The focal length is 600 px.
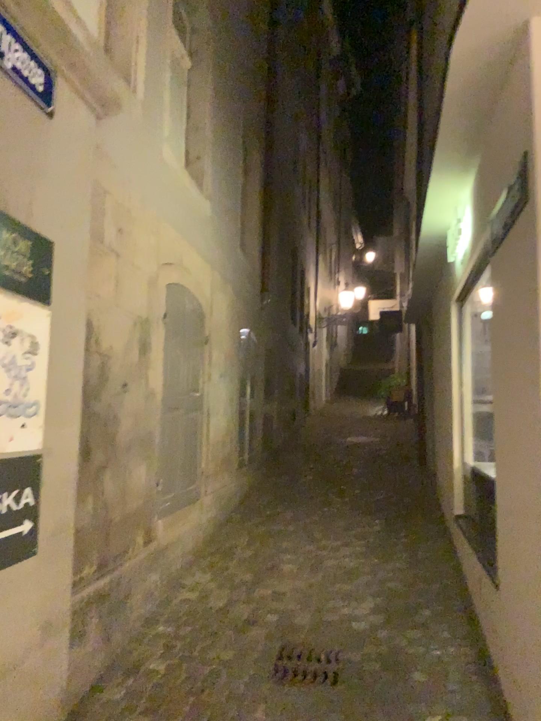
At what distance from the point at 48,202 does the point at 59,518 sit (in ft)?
4.47

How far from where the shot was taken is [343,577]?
4.61m

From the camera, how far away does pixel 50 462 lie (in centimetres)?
257

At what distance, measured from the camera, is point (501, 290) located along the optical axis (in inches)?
108

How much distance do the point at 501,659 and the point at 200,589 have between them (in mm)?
2239

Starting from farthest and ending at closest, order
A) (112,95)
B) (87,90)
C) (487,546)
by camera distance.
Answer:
(487,546), (112,95), (87,90)

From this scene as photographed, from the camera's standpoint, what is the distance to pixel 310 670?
331cm

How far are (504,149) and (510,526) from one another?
5.37 feet

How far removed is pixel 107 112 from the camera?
10.1 ft

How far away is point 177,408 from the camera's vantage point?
4.85 metres

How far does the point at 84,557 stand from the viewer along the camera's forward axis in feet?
10.2

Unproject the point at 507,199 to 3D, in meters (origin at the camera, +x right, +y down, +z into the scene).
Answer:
(1.02, -0.65, 2.59)

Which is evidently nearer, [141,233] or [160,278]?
[141,233]

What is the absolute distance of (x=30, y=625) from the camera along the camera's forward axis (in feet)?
8.05

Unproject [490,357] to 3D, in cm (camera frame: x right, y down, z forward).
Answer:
(107, 2, 293)

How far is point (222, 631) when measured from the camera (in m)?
3.72

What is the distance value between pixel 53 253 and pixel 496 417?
212 cm

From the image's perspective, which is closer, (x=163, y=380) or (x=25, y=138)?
(x=25, y=138)

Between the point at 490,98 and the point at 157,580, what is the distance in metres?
3.65

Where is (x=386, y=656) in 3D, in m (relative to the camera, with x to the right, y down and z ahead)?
(0.66, 1.72, 3.42)

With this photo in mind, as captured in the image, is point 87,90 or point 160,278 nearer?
point 87,90

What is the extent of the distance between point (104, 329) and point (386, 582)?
279 cm

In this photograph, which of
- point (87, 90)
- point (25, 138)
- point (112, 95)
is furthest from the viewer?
point (112, 95)
